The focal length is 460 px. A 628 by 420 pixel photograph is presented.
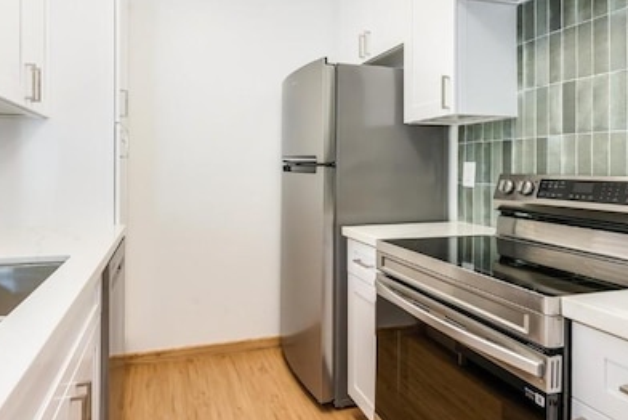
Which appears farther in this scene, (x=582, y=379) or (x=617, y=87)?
(x=617, y=87)

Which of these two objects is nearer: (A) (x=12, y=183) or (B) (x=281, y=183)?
(A) (x=12, y=183)

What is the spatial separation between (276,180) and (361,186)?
2.93 feet

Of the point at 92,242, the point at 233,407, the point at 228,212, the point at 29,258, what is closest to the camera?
the point at 29,258

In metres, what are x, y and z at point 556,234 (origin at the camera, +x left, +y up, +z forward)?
(-0.82, -0.08, 1.64)

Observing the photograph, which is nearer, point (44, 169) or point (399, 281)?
point (399, 281)

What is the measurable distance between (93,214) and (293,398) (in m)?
1.36

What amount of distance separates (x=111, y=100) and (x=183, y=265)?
3.82 ft

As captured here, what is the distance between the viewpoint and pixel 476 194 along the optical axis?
2.24 meters

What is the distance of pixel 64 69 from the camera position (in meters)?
1.99

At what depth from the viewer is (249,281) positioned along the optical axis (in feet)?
9.83

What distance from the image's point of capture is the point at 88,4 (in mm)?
1989

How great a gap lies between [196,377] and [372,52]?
2.06 meters

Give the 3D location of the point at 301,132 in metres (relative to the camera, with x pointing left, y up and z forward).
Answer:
(0.07, 0.42, 2.45)

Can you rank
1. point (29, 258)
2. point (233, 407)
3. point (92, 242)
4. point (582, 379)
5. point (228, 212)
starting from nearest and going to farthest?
point (582, 379) < point (29, 258) < point (92, 242) < point (233, 407) < point (228, 212)

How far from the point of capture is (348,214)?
2.23 m

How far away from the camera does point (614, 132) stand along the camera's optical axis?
1563 millimetres

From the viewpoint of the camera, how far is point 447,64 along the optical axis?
1.85 metres

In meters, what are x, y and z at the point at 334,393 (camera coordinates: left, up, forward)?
(-0.09, -0.86, 2.33)

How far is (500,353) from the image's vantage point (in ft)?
3.88

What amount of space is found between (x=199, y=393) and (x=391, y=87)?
6.09ft

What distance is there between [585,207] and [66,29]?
7.23 feet

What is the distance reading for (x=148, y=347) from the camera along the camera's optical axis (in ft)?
9.26
